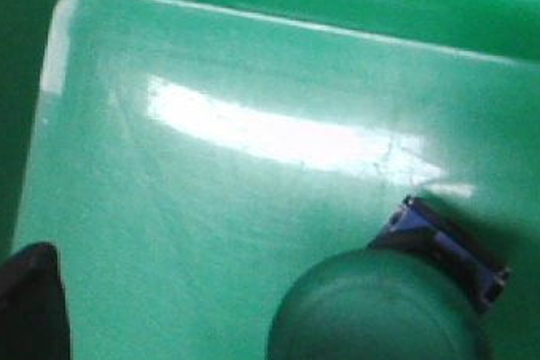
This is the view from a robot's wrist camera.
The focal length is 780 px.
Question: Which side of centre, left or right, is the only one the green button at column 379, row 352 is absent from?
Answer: Left

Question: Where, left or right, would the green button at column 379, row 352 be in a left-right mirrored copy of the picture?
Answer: Left

